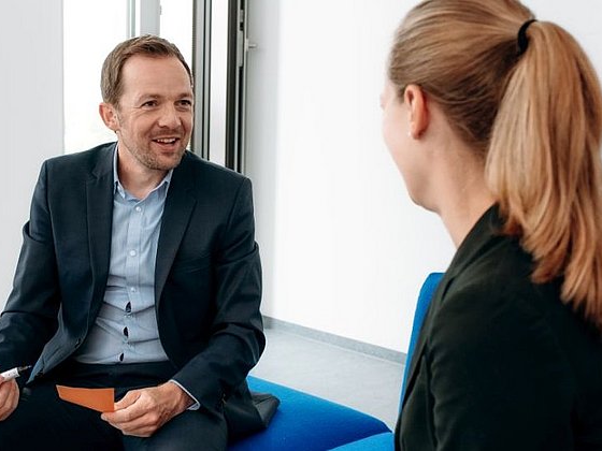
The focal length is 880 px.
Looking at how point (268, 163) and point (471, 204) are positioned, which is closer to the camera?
point (471, 204)

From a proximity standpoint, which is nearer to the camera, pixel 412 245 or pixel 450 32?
pixel 450 32

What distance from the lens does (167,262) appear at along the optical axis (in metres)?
2.03

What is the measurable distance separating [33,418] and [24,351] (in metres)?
0.20

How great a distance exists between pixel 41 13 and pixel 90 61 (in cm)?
64

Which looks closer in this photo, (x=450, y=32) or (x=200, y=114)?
(x=450, y=32)

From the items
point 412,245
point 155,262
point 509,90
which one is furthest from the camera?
point 412,245

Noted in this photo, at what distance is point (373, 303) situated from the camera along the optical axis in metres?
4.32

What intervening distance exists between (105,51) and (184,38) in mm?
510

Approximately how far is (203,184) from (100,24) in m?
2.40

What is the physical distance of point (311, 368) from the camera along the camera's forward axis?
411cm

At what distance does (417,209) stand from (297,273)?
88cm

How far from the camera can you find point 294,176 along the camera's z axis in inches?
180

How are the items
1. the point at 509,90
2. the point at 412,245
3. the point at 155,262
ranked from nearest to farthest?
1. the point at 509,90
2. the point at 155,262
3. the point at 412,245

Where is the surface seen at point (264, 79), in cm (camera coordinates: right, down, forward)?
(-19, -77, 463)

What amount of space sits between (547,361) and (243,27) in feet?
13.0

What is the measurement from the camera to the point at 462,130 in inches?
39.5

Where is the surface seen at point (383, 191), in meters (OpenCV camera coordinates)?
(0.39, -0.16, 4.18)

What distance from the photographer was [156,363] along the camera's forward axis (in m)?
2.06

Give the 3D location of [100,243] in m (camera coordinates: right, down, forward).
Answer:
(-0.47, 0.04, 2.07)

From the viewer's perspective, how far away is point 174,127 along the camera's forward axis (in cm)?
209

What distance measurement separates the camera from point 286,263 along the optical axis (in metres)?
4.71

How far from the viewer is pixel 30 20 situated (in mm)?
3567
